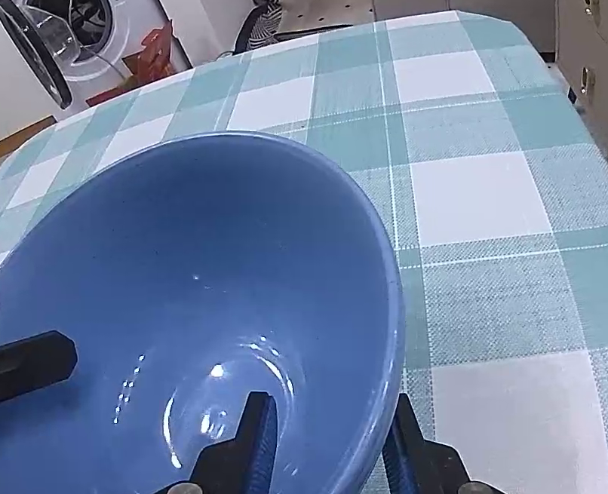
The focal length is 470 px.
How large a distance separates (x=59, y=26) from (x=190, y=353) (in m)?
1.376

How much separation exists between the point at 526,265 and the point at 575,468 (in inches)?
4.26

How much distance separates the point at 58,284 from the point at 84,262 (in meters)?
0.016

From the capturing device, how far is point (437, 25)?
424mm

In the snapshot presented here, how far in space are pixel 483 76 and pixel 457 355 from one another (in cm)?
24.9

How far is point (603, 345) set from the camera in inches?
7.13

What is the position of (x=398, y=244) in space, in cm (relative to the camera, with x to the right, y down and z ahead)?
(5.3, -0.2, 25.7)

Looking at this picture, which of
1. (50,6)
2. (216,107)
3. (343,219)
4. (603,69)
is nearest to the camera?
(343,219)

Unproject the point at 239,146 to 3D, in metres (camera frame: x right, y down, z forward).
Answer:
(-0.024, -0.038, 0.171)

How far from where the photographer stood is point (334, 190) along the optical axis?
5.69 inches

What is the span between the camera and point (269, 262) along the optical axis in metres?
0.182

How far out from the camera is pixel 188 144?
179 millimetres

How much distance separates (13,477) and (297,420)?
0.112 m

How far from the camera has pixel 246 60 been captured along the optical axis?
488 millimetres

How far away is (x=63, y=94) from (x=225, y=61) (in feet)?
3.205

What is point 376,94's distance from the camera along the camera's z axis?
36.4cm

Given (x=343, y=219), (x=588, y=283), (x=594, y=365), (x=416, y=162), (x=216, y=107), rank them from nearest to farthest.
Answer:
(x=343, y=219) → (x=594, y=365) → (x=588, y=283) → (x=416, y=162) → (x=216, y=107)

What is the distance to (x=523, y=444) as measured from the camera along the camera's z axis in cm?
16.7

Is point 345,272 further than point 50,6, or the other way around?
point 50,6

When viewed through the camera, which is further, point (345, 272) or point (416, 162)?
point (416, 162)

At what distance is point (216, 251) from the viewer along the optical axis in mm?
194

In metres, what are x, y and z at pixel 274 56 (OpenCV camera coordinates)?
(-0.032, -0.205, 0.469)

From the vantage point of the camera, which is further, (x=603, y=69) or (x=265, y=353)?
(x=603, y=69)
